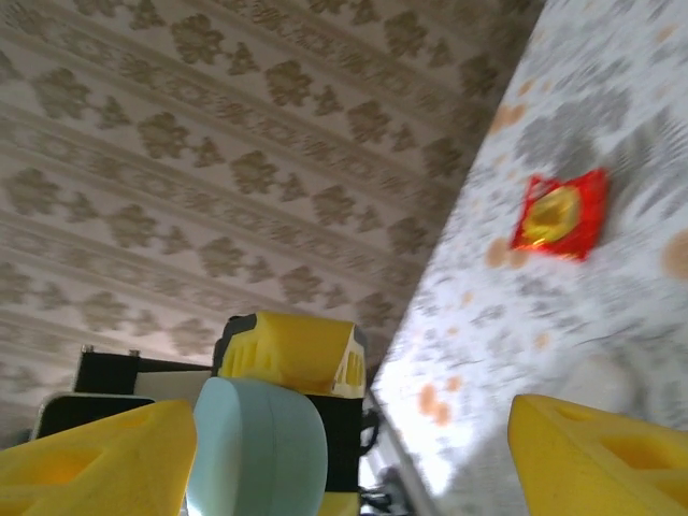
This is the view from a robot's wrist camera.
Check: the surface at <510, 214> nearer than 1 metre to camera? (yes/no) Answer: yes
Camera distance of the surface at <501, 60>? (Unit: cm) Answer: roughly 68.2 centimetres
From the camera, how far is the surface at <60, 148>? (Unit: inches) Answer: roughly 22.7 inches
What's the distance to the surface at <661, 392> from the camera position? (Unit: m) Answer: roughly 0.282 metres
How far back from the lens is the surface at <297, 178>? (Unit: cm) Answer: roughly 65.8 centimetres
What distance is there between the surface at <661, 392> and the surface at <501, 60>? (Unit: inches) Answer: roughly 22.7 inches
